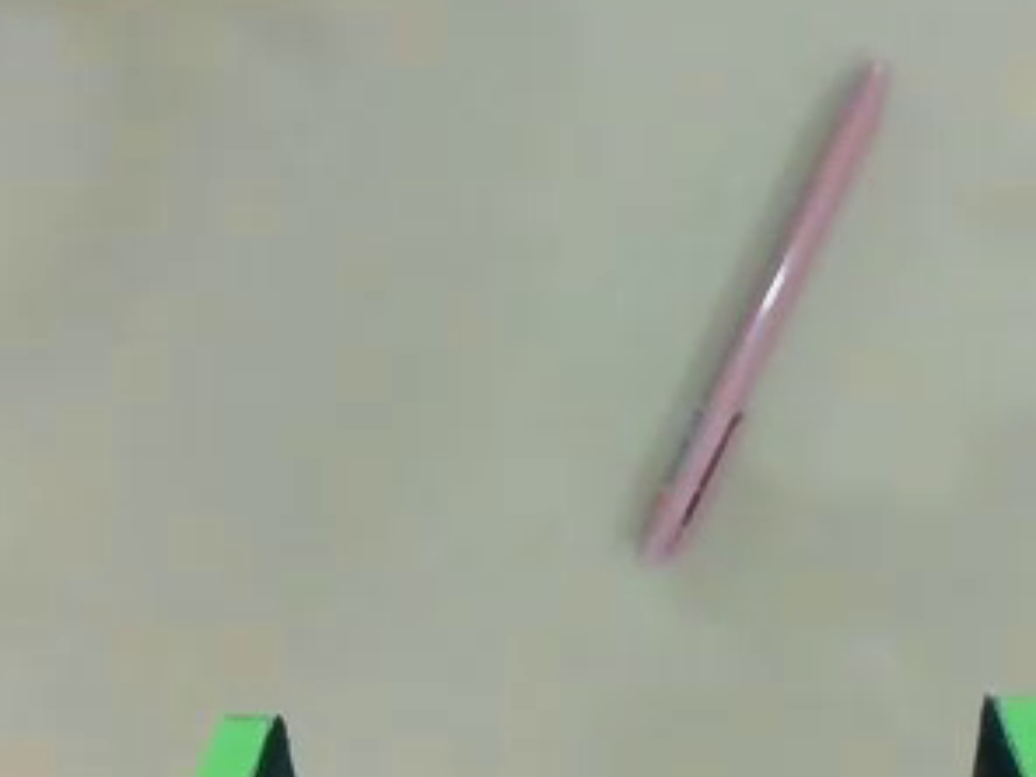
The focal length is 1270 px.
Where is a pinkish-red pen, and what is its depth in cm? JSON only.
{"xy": [722, 414], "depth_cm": 32.9}
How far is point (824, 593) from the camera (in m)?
0.34
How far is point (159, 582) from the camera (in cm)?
36.3
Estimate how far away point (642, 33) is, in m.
0.32
